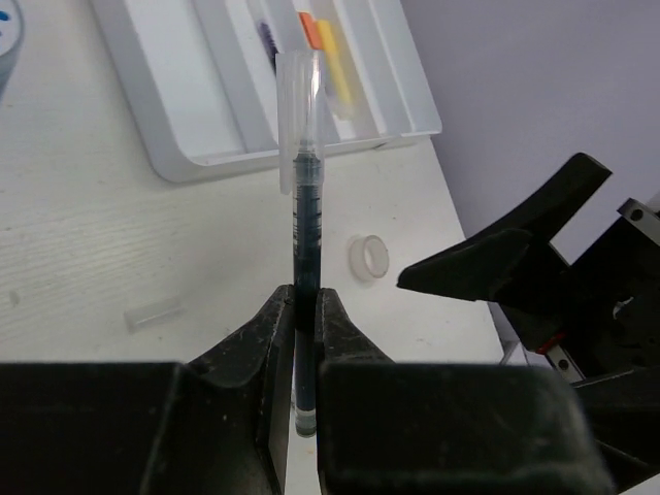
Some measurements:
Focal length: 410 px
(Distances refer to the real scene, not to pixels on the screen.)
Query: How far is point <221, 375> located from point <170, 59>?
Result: 0.336 metres
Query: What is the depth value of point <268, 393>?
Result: 0.068 metres
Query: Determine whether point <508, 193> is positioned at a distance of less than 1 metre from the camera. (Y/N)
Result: Y
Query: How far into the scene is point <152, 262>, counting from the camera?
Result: 0.290 metres
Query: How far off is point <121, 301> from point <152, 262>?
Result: 0.035 metres
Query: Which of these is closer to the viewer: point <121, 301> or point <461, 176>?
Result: Point <121, 301>
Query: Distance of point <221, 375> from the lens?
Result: 0.071 metres
